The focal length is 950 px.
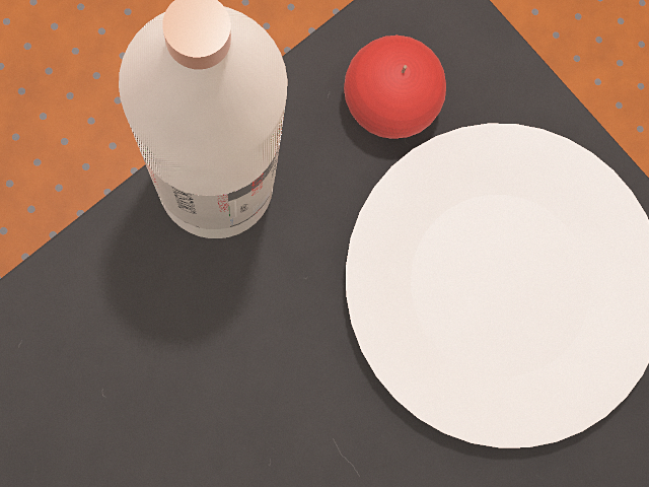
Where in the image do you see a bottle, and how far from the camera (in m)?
(206, 114), 0.464 m

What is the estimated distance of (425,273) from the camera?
726 millimetres

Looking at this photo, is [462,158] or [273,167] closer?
[273,167]

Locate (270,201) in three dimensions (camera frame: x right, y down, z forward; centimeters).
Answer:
(-4.2, -3.2, 72.9)

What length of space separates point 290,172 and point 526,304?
0.209 m

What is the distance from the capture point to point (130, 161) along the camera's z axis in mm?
1629

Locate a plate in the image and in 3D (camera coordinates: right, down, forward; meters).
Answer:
(505,285), at (0.140, 0.032, 0.730)

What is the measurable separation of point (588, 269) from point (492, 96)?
157mm

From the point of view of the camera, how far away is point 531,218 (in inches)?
29.16

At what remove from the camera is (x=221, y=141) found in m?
0.481

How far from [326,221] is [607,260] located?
8.72 inches

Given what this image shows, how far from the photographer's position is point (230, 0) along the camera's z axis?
66.58 inches

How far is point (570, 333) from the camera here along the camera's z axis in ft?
2.390

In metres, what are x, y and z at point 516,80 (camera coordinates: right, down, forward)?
(0.155, -0.131, 0.762)

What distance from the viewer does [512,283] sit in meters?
0.731

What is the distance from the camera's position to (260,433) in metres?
0.700

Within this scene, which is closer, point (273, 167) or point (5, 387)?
point (273, 167)

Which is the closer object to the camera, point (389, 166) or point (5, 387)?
point (5, 387)

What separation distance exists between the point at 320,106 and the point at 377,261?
13.2cm
